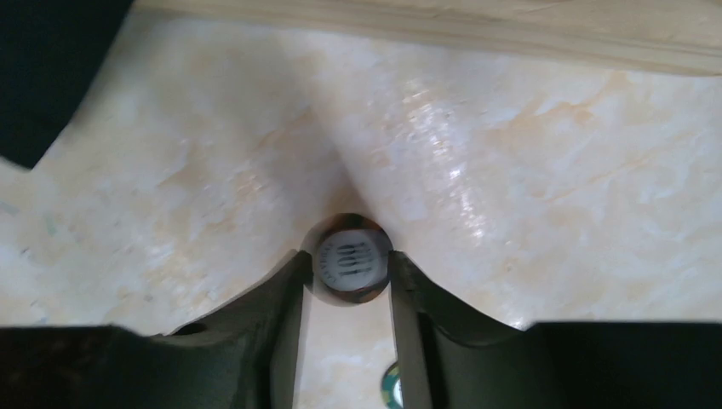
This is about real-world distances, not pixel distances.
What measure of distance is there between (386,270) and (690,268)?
16.3 cm

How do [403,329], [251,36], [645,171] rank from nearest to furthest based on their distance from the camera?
[403,329]
[251,36]
[645,171]

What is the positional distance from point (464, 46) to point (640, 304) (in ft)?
0.533

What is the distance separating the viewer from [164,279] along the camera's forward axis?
17.4 cm

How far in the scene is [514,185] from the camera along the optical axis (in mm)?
170

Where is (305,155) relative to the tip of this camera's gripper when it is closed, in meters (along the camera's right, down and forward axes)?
(-0.021, -0.043, 0.013)

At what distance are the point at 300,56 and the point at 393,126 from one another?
0.048m

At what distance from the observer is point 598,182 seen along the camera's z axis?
0.172 metres

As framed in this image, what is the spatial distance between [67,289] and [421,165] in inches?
6.94

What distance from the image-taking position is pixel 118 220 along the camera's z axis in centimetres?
16.5

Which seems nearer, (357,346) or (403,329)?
(403,329)

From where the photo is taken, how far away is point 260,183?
16.4cm

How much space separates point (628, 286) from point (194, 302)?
22.0 cm

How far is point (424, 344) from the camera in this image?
7.7cm

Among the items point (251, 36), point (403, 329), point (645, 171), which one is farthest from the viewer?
point (645, 171)

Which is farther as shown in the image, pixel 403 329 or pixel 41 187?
pixel 41 187

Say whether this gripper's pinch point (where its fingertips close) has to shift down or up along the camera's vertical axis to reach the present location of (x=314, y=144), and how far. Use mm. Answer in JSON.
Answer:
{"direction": "up", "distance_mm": 48}

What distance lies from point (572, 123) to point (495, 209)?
51 mm

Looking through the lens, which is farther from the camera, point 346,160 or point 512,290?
point 512,290

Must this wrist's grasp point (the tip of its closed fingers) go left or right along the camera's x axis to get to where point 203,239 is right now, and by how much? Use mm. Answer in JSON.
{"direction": "left", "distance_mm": 69}

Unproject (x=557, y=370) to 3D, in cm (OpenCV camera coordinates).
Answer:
(1.8, 1.5, 3.4)

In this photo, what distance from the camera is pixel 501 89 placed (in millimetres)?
158

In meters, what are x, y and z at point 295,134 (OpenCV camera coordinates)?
(-0.029, -0.031, 0.159)

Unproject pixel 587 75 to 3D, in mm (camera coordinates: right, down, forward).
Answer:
(98, -57, 158)

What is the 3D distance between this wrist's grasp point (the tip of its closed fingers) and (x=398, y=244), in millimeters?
34

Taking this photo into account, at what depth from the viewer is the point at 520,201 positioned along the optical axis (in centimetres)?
17.3

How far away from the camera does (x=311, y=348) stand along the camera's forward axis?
0.620 feet
